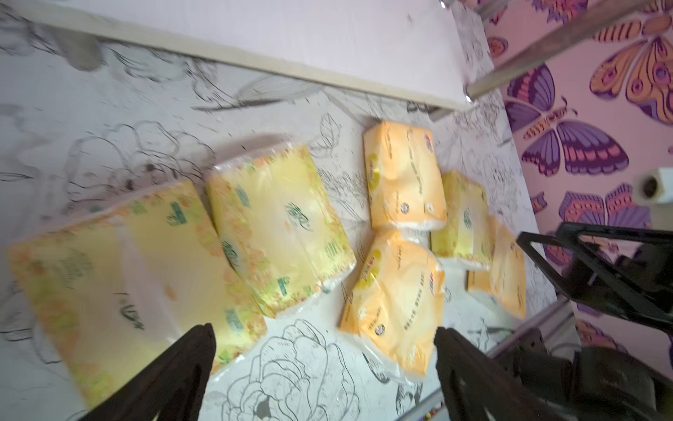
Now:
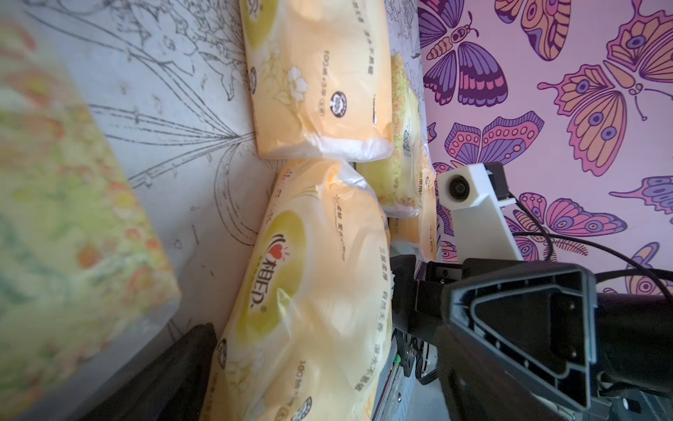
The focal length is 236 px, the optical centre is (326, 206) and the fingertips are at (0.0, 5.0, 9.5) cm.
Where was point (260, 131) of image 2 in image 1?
[372, 219]
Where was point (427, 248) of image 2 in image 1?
[511, 303]
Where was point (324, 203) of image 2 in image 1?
[391, 247]
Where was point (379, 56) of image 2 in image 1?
[426, 184]
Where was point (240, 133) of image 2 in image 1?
[365, 220]
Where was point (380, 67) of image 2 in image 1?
[428, 188]
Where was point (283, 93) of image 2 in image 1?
[381, 207]
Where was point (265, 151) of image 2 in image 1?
[374, 226]
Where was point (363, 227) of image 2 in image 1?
[413, 261]
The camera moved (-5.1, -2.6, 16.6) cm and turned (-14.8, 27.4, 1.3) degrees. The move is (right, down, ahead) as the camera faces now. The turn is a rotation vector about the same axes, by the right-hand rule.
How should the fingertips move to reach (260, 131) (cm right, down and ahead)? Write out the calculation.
Same point in image 1: (372, 219)
Lens distortion: small, but non-square pixels can throw off triangulation
Depth by eye ≈ 11.4 cm
Right of the camera ≈ -3.2 cm
Down from the camera ≈ -3.4 cm
From the fingertips = (right, down, depth) - fingertips = (-3.2, -3.4, 11.4) - (0.0, 5.0, 9.5) = (-3.2, -8.4, 1.9) cm
Between the fingers? no
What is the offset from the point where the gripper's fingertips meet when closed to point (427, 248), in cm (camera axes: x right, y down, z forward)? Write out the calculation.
Same point in image 1: (511, 303)
Lens distortion: small
With the camera's turn undone = (511, 303) rotated by (14.8, -27.4, -1.3) degrees = (366, 223)
Disparity in x = 366 - 427 = -61 px
Pixels from centre = 366 - 326 = 40 px
Depth = (focal length * move right - pixels from centre * move ahead) / disparity = (236 * (-5.1) - 40 * 16.6) / (-61) = (-1203.6 - 664) / (-61) = -1867.6 / (-61) = 30.6 cm
Right of the camera ≈ 13.2 cm
Down from the camera ≈ 5.2 cm
From the fingertips = (right, down, depth) - fingertips = (13.2, 5.2, 30.6) - (0.0, 5.0, 9.5) = (13.2, 0.2, 21.1) cm
Between the fingers? no
